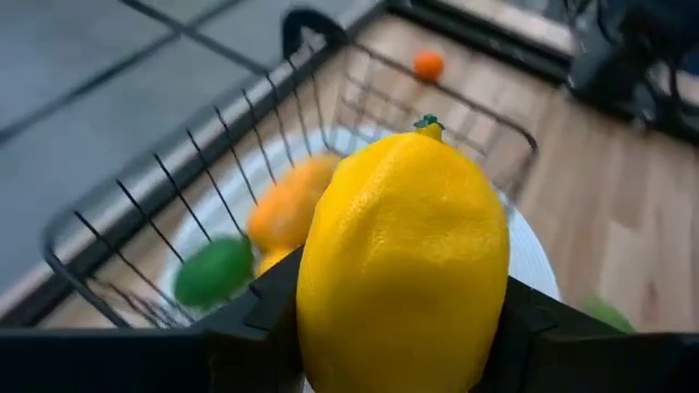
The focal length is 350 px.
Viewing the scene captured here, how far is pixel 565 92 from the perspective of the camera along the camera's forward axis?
0.52 m

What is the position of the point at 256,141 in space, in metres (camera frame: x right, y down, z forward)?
(-0.110, -0.067, 0.406)

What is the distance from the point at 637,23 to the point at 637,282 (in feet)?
1.06

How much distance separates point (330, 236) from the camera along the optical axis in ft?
0.23

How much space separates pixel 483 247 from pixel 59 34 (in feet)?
7.82

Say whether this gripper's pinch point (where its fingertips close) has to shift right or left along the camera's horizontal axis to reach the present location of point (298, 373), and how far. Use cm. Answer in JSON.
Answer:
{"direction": "left", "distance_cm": 2.2}

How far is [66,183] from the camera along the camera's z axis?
1297 mm

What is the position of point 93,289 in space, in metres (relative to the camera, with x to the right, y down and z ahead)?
(-0.224, 0.078, 0.303)

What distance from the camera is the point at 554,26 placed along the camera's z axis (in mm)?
604

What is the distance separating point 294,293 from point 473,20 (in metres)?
0.63

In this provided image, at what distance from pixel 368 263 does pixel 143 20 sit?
236.1cm

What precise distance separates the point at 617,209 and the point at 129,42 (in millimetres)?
2146

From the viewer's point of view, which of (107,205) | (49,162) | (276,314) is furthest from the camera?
(49,162)

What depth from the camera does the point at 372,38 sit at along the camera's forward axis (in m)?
0.54

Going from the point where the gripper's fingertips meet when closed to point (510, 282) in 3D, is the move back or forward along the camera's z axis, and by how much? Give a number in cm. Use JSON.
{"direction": "back", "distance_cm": 3.1}

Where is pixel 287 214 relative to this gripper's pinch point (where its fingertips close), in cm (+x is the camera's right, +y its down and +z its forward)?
(-6.5, -0.6, 19.5)

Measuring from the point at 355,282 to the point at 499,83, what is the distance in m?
0.53

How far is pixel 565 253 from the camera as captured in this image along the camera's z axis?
374 mm

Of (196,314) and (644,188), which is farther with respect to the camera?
(644,188)

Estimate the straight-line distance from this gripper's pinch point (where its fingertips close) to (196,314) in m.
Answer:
0.25

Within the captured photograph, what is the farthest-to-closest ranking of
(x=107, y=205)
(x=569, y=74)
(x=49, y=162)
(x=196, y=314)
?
(x=49, y=162) > (x=569, y=74) > (x=107, y=205) > (x=196, y=314)

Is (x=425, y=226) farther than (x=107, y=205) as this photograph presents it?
No

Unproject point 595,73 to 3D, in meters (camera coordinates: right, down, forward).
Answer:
(0.347, -0.179, 0.497)

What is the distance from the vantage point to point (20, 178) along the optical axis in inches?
50.60

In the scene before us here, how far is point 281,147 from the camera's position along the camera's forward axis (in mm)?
403

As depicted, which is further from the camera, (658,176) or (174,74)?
(174,74)

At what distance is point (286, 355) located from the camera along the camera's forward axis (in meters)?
0.07
